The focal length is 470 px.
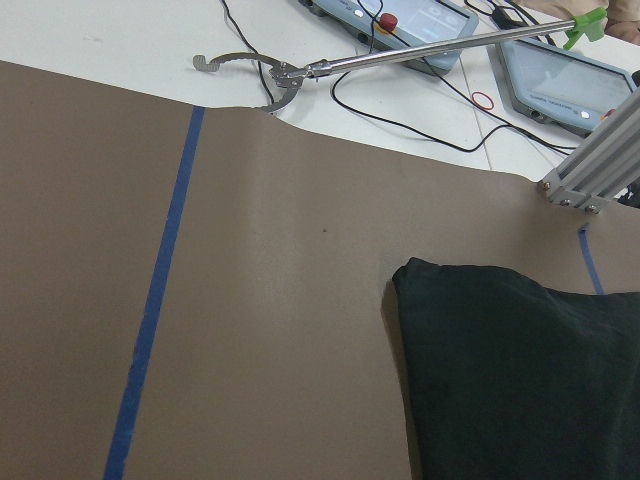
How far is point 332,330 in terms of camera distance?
1.116ft

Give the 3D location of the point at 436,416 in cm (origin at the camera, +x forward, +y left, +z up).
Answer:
(32.1, -8.0, -12.0)

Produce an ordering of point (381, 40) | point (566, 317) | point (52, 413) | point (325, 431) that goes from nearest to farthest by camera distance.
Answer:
point (52, 413)
point (325, 431)
point (566, 317)
point (381, 40)

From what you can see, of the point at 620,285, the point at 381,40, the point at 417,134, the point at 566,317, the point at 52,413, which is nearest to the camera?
the point at 52,413

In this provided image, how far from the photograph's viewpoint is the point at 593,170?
0.453 m

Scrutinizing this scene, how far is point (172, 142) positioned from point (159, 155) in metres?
0.019

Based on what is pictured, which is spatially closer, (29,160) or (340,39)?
(29,160)

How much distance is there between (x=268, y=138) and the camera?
0.427 metres

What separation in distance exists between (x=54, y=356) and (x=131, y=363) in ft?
0.144

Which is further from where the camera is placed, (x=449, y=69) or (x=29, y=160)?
(x=449, y=69)

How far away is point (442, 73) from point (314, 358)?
60.8 centimetres

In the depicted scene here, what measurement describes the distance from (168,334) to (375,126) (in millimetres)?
454

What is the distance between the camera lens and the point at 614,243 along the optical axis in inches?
19.31

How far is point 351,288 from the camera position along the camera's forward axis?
0.366 m

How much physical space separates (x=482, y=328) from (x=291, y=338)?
0.160 metres

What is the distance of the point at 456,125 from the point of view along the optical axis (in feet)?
2.345

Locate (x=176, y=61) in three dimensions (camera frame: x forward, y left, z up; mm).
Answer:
(607, 188, 237)

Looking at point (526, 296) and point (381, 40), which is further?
point (381, 40)

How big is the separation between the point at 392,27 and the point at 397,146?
8.85 inches

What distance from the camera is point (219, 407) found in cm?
28.8

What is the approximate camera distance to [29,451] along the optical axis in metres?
0.248

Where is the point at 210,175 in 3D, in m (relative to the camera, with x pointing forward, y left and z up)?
(0.385, 0.091, 0.056)

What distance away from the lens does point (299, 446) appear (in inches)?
11.39
